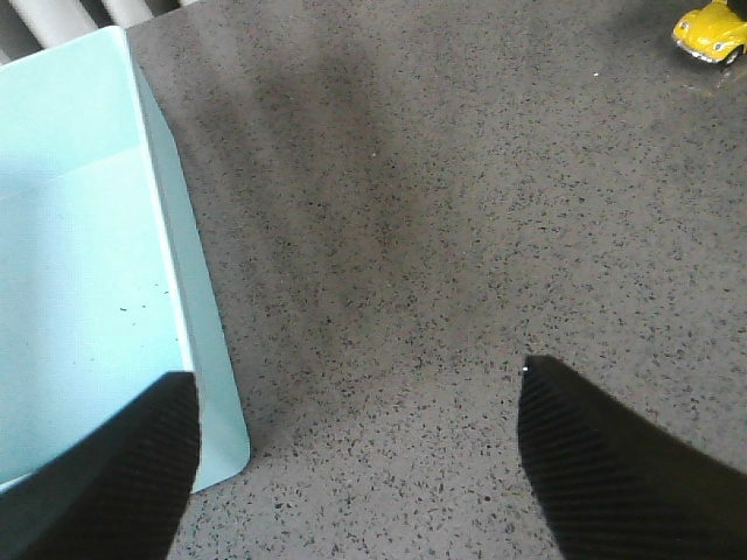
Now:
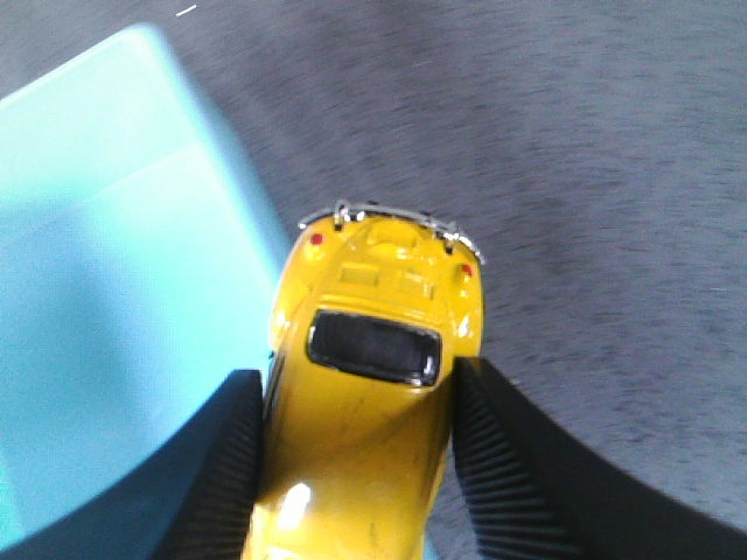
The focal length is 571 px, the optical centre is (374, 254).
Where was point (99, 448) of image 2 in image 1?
out of view
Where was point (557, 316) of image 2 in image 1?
[366, 274]
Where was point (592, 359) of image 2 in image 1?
[388, 304]
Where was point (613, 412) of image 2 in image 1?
[399, 343]
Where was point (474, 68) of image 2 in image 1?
[335, 115]
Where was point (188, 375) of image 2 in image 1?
[55, 318]
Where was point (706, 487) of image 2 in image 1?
[470, 403]
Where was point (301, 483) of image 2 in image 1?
out of view
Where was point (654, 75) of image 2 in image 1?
[462, 119]
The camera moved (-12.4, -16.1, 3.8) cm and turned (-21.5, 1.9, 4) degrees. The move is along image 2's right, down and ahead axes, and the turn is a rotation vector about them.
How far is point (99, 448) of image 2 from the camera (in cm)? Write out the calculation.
In image 1: out of view, so can't triangulate
Estimated depth ≈ 34.5 cm
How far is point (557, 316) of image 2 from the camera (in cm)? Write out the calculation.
In image 1: (366, 274)
Lens distortion: small
With the camera's turn undone = (366, 274) rotated by (21.5, -1.9, -4) degrees = (339, 53)
Disparity in y = 53 - 316 = -263 px
Pixels from centre = 53 - 254 = -201 px
Depth = (focal length × move down - pixels from centre × move ahead) / disparity = (571 × (-16.1) - (-201) × 3.8) / (-263) = (-9193.1 - (-763.8)) / (-263) = -8429.3 / (-263) = 32.1 cm
